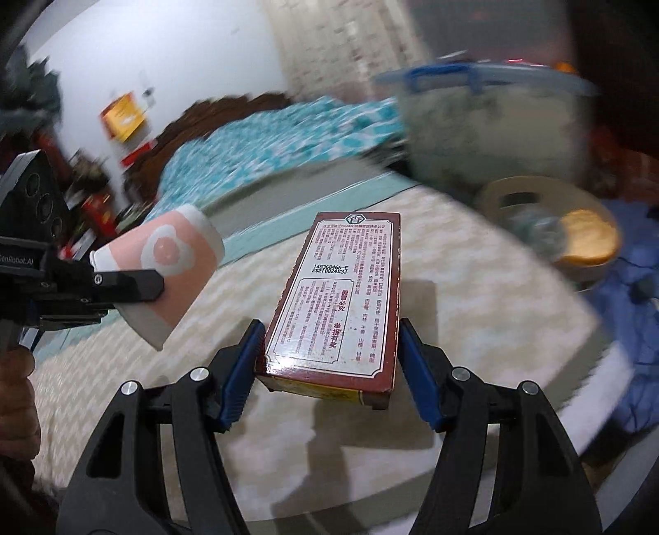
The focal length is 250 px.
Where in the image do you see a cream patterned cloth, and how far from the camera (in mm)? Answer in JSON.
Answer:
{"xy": [474, 296], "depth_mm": 161}

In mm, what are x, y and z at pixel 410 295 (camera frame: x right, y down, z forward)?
(60, 21, 182)

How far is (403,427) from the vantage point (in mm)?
111

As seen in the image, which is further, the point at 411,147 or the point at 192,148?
the point at 192,148

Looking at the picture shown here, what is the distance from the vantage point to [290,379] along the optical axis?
0.307 feet

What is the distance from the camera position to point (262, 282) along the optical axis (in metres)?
0.247

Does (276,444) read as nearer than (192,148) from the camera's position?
Yes

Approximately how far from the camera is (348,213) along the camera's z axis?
167 millimetres

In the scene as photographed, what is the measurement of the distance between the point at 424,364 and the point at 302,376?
0.153ft

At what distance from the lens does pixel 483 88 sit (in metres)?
0.273

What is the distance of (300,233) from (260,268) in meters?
0.068

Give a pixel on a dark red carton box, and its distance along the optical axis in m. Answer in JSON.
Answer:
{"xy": [342, 296], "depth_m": 0.118}

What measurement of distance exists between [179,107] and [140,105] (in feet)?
1.308

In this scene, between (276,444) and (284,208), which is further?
(284,208)

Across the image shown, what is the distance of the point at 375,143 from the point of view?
57.4cm

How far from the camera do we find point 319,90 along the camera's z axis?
1.696m

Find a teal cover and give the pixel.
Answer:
(268, 152)

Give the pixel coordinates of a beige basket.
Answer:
[548, 222]

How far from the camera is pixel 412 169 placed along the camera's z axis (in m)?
0.591

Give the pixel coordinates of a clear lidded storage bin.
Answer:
(490,128)

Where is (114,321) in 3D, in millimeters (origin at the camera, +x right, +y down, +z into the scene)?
(-328, 84, 276)

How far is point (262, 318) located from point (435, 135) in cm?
48.3
